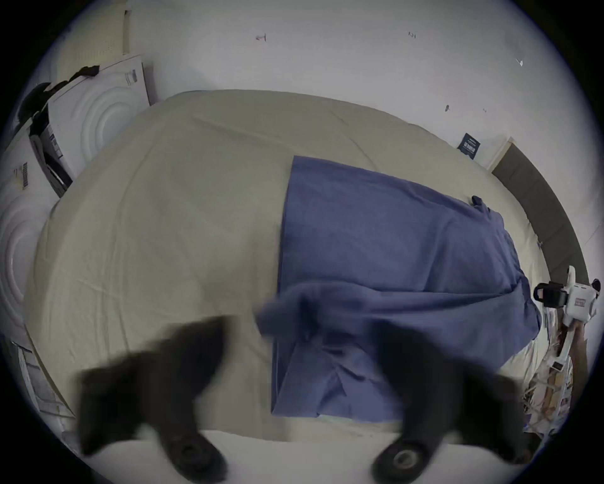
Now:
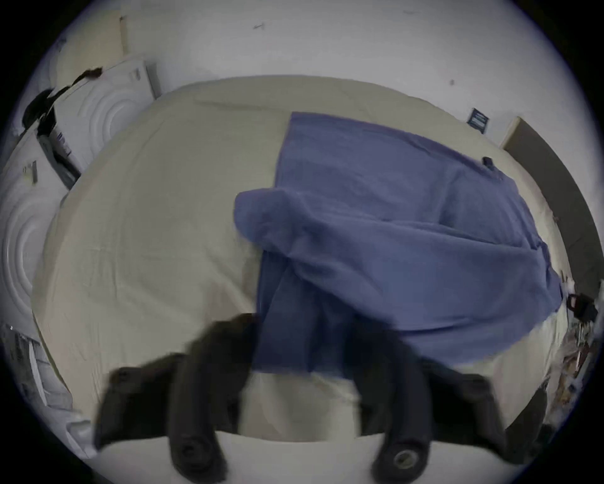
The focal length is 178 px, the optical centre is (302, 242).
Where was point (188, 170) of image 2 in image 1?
[189, 219]
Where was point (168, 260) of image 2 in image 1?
[181, 323]
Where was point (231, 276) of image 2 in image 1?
[247, 343]
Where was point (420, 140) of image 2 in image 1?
[415, 188]
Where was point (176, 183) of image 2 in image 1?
[176, 234]
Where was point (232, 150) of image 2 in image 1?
[234, 199]
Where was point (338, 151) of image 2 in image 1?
[339, 210]
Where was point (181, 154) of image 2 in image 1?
[179, 195]
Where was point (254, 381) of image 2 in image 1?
[272, 422]
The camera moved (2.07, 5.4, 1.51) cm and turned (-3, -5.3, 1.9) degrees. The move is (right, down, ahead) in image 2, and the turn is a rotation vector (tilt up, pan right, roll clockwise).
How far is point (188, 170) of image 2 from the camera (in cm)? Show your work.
Match in image 1: (189, 219)
Lens distortion: too large to triangulate
Depth ~ 17.6 cm
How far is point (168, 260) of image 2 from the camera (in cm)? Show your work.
Match in image 1: (181, 323)
Lens distortion: too large to triangulate
Depth ~ 12.4 cm
